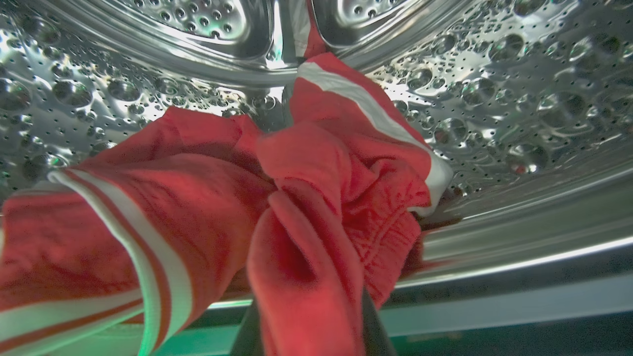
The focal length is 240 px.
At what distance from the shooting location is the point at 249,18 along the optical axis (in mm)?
236

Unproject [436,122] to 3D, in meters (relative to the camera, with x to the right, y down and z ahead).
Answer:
(0.111, -0.048, 0.221)

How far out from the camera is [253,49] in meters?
0.259

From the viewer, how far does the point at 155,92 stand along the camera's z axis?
0.236 metres

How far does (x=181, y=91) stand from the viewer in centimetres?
25.2

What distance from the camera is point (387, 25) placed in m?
0.241

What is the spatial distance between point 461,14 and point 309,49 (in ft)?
0.490

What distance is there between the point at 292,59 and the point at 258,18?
0.173 ft

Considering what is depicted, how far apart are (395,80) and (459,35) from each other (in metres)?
0.066

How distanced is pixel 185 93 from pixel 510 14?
31.1 cm

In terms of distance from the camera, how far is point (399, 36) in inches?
9.49

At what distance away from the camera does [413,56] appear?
0.787 ft

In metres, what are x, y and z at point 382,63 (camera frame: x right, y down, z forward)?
(0.070, -0.120, 0.255)

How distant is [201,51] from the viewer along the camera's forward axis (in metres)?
0.253

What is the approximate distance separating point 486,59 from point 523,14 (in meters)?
0.041

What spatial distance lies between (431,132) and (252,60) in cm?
20.5

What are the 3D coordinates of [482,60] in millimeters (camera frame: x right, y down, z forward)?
(147, -102, 208)

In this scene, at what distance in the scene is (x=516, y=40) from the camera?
0.191 meters
